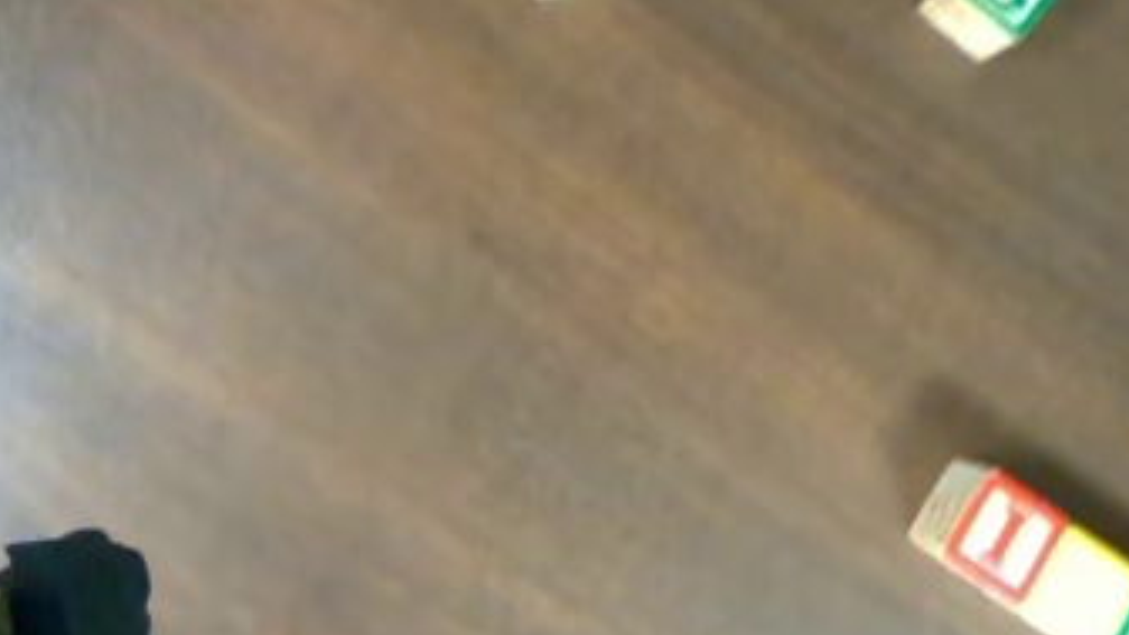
The physical width of the red-printed block located at (1006, 532) comes out to 2.7 centimeters.
The depth at the red-printed block located at (1006, 532) is 33.1 centimeters.
